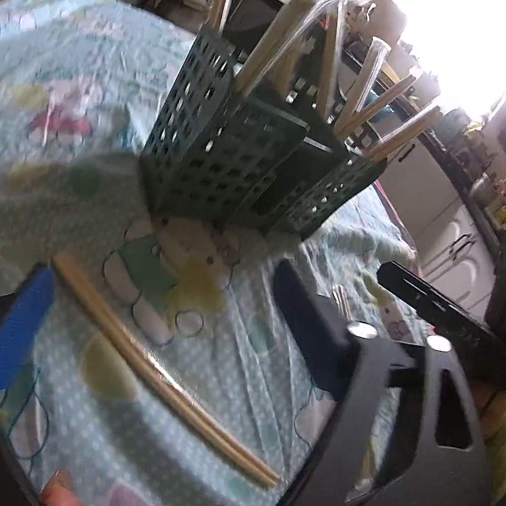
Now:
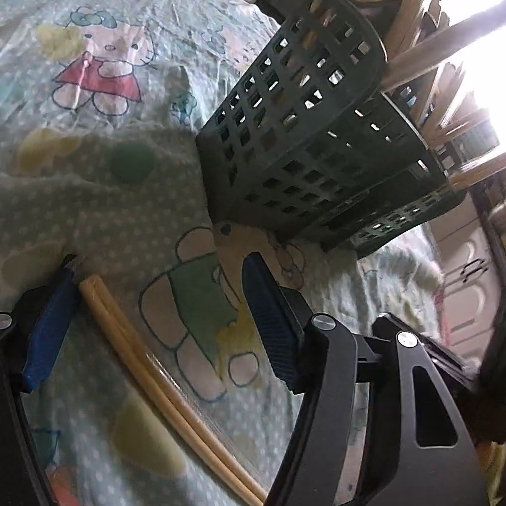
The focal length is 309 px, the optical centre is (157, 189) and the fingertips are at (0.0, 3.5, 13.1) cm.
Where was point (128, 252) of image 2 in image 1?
[90, 241]
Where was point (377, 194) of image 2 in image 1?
[287, 176]
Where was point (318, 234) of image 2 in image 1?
[253, 220]
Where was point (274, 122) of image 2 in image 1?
[179, 134]
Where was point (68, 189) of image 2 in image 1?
[42, 200]
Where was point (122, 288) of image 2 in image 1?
[88, 265]
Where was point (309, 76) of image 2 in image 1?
[197, 97]
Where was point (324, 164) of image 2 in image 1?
[223, 157]
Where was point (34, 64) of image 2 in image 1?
[12, 116]
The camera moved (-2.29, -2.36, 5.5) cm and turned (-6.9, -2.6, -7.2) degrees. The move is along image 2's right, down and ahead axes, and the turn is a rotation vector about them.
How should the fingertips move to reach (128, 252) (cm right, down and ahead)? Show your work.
Match in image 1: (90, 241)
Lens distortion: small
With the camera's turn undone = (90, 241) rotated by (6.9, 2.6, 7.2) degrees = (102, 195)
Disparity in y = 195 - 252 = -57 px
Pixels from centre = 195 - 189 = 6 px
Depth = (focal length · move down - pixels from centre · move ahead) / disparity = (309 · (-2.36) - 6 · 5.5) / (-57) = (-729.24 - 33) / (-57) = -762.24 / (-57) = 13.4 cm
Right of the camera = (x - centre x) · depth / focal length = (128 - 157) · 13.4 / 309 = -1.3 cm
Down from the camera = (y - centre y) · depth / focal length = (252 - 189) · 13.4 / 309 = 2.7 cm
Offset = (right, down, depth) - fingertips = (-1.3, 2.7, 13.4) - (0.0, 3.5, 13.1) = (-1.3, -0.8, 0.3) cm
Between the fingers? maybe
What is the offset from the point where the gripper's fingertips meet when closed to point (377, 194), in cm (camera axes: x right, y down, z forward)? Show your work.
Match in image 1: (287, 176)
Lens distortion: too large to triangulate
Depth by eye ≈ 15.1 cm
Right of the camera ≈ 13.2 cm
Down from the camera ≈ 0.3 cm
Offset = (right, down, depth) - fingertips = (13.2, 0.3, 15.1) - (0.0, 3.5, 13.1) = (13.2, -3.2, 2.0) cm
Between the fingers? no
